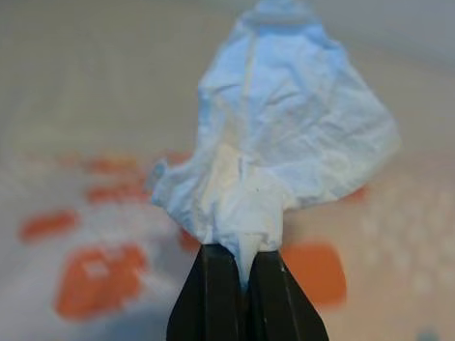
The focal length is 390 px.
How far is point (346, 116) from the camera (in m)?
0.129
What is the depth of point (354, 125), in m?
0.129
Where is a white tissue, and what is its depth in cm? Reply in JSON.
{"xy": [296, 131], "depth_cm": 12.6}
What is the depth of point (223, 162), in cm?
11.6
